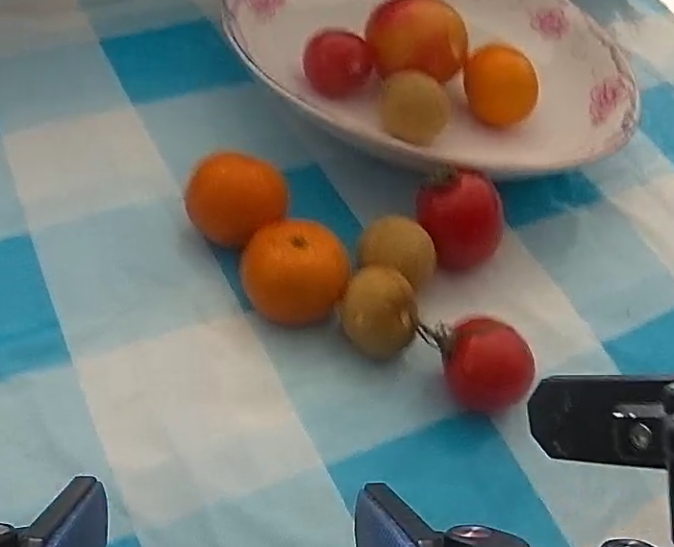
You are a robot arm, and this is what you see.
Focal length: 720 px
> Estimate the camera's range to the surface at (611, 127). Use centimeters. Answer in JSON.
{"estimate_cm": 27.8}
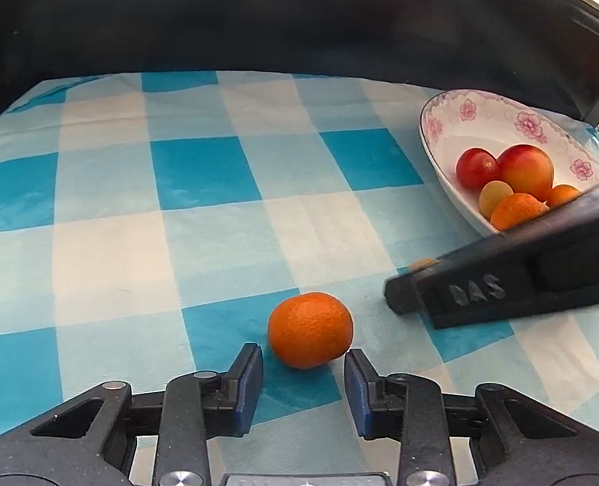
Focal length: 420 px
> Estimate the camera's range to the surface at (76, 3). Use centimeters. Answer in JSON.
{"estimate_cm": 21.7}
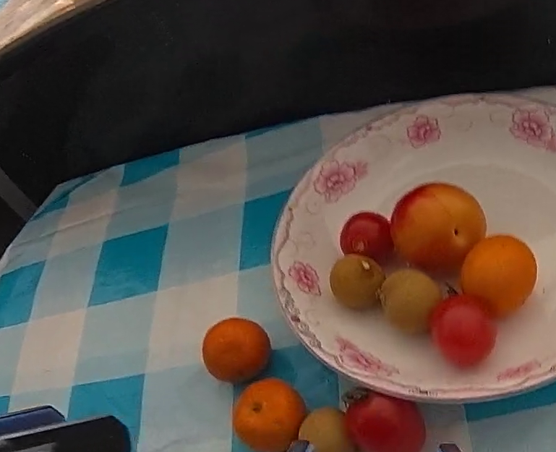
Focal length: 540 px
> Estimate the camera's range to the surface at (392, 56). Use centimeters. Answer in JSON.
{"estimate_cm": 32.3}
